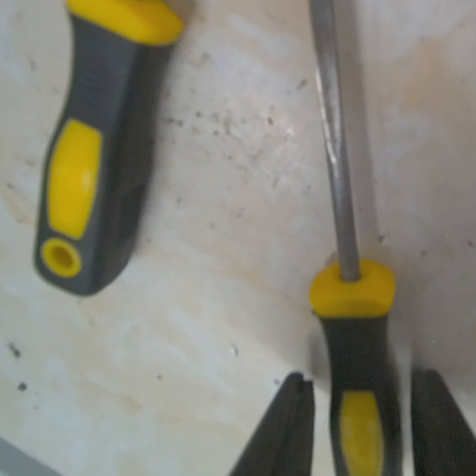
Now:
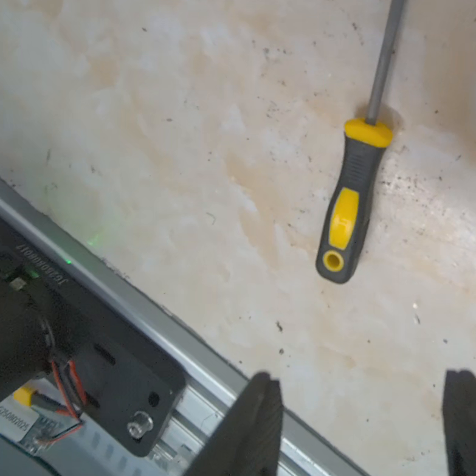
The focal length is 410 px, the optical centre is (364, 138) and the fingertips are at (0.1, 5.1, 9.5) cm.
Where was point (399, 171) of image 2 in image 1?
[198, 102]
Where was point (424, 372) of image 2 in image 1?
[245, 422]
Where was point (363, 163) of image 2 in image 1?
[112, 75]
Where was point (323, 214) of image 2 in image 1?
[41, 169]
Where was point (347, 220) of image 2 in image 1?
[83, 183]
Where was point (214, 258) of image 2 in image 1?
out of view
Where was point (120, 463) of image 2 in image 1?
out of view
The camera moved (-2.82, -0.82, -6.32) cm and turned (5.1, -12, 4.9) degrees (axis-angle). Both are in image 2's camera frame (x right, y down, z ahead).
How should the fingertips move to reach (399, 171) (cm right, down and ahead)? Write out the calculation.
Same point in image 1: (198, 102)
Lens distortion: small
Corrected for the turn = (198, 102) rotated by (-5.1, 12, -4.9) degrees = (291, 150)
Shift in x = 291 - 399 = -108 px
Pixels from centre = 291 - 364 = -73 px
Depth = (focal length * move right - pixels from centre * move ahead) / shift = (410 * (-2.82) - (-73) * (-6.32)) / (-108) = (-1156.2 - 461.36) / (-108) = -1617.56 / (-108) = 15.0 cm
Right of the camera = (x - centre x) * depth / focal length = (399 - 364) * 15.0 / 410 = 1.3 cm
Down from the camera = (y - centre y) * depth / focal length = (171 - 138) * 15.0 / 410 = 1.2 cm
From the fingertips = (right, down, depth) - fingertips = (1.3, 1.2, 15.0) - (0.1, 5.1, 9.5) = (1.2, -3.9, 5.5) cm
Between the fingers? no
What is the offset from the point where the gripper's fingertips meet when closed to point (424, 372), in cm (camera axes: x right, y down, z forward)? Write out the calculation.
Same point in image 1: (245, 422)
Lens distortion: small
Corrected for the turn = (245, 422) rotated by (-5.1, 12, -4.9) degrees = (356, 475)
Shift in y = 475 - 372 = 103 px
Pixels from centre = 475 - 138 = 337 px
Depth = (focal length * move down - pixels from centre * move ahead) / shift = (410 * (-0.82) - 337 * (-6.32)) / 103 = (-336.2 - (-2129.84)) / 103 = 1793.64 / 103 = 17.4 cm
Right of the camera ≈ 2.5 cm
Down from the camera ≈ 9.2 cm
From the fingertips = (right, down, depth) - fingertips = (2.5, 9.2, 17.4) - (0.1, 5.1, 9.5) = (2.4, 4.1, 7.9) cm
Between the fingers? no
